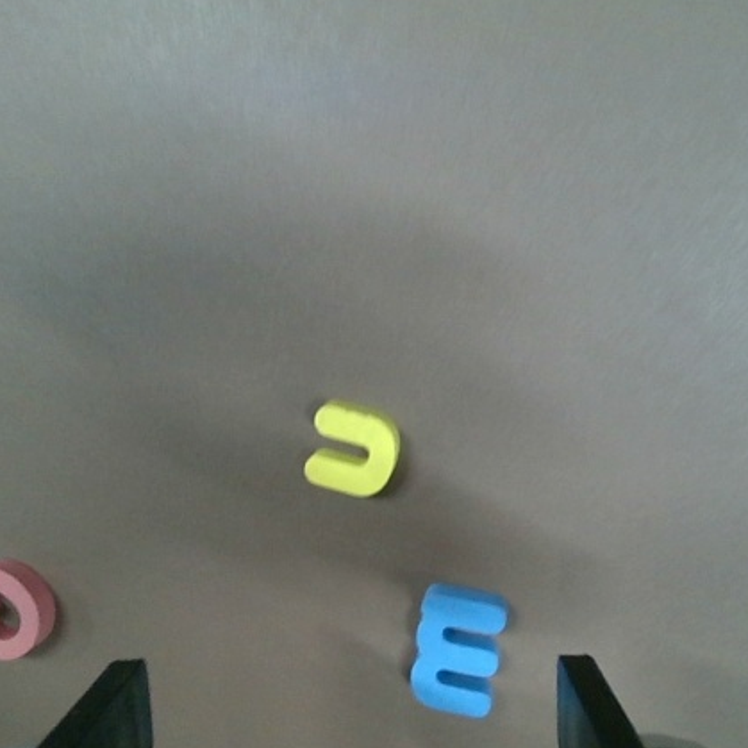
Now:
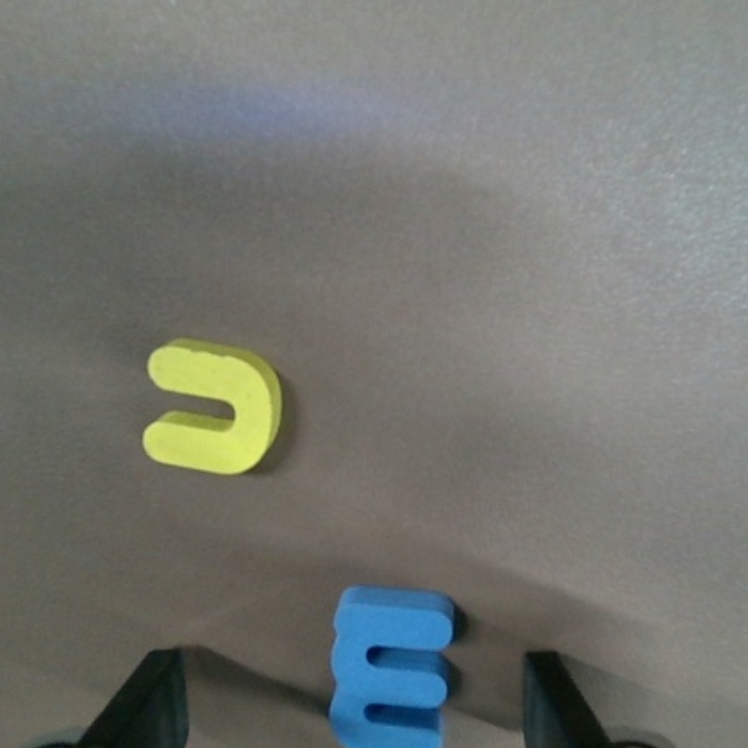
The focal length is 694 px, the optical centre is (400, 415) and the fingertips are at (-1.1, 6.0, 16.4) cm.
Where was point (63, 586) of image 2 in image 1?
[232, 566]
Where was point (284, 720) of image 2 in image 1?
[376, 678]
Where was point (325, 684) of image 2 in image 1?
[410, 652]
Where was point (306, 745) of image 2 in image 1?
[390, 698]
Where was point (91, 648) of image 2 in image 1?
[244, 613]
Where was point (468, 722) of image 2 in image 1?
[513, 688]
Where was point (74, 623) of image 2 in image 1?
[235, 594]
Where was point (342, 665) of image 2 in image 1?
[423, 639]
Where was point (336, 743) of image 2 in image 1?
[413, 698]
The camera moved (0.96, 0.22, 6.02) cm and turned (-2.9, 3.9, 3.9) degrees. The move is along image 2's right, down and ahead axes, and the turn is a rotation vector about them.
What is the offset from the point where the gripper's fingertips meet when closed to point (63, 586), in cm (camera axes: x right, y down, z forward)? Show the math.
In image 1: (232, 566)
Lens distortion: small
Without the rotation = (232, 566) rotated by (2.9, -3.9, -3.9) degrees = (193, 545)
Shift in x = 193 - 63 = 130 px
Pixels from centre = 193 - 400 = -207 px
Depth = (focal length * move right - pixels from centre * move ahead) / shift = (694 * 0.96 - (-207) * 6.02) / 130 = (666.24 - (-1246.14)) / 130 = 1912.38 / 130 = 14.7 cm
Right of the camera = (x - centre x) * depth / focal length = (63 - 400) * 14.7 / 694 = -7.1 cm
Down from the camera = (y - centre y) * depth / focal length = (586 - 415) * 14.7 / 694 = 3.6 cm
Offset = (right, down, depth) - fingertips = (-7.1, 3.6, 14.7) - (-1.1, 6.0, 16.4) = (-6.0, -2.4, -1.7) cm
Between the fingers? no
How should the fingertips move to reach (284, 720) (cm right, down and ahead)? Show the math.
In image 1: (376, 678)
Lens distortion: small
Without the rotation = (376, 678) rotated by (2.9, -3.9, -3.9) degrees = (346, 642)
Shift in y = 642 - 720 = -78 px
Pixels from centre = 642 - 415 = 227 px
Depth = (focal length * move down - pixels from centre * move ahead) / shift = (694 * 0.22 - 227 * 6.02) / (-78) = (152.68 - 1366.54) / (-78) = -1213.86 / (-78) = 15.6 cm
Right of the camera = (x - centre x) * depth / focal length = (284 - 400) * 15.6 / 694 = -2.6 cm
Down from the camera = (y - centre y) * depth / focal length = (720 - 415) * 15.6 / 694 = 6.9 cm
Offset = (right, down, depth) - fingertips = (-2.6, 6.9, 15.6) - (-1.1, 6.0, 16.4) = (-1.5, 0.9, -0.8) cm
Between the fingers? yes
